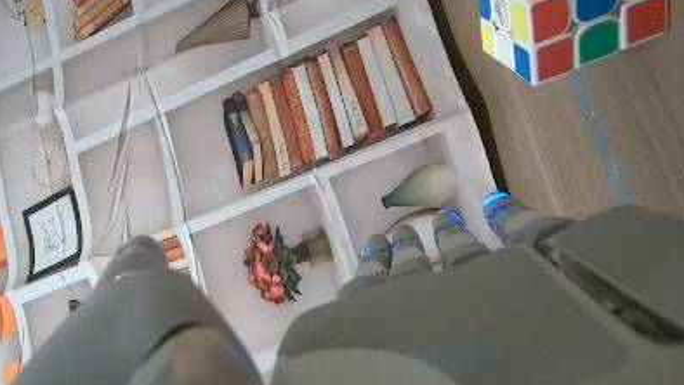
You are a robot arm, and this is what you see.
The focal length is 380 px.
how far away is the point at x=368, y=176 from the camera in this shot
The point at x=368, y=176 sits 18.5 in from the camera.
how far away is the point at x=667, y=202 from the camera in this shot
The point at x=667, y=202 sits 8.5 in from the camera.
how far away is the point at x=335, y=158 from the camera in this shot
The point at x=335, y=158 sits 18.7 in from the camera.
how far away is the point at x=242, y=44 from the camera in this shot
The point at x=242, y=44 sits 20.2 in from the camera.
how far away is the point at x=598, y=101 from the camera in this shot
The point at x=598, y=101 sits 9.7 in from the camera.
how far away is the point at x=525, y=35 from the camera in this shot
The point at x=525, y=35 sits 7.0 in from the camera.
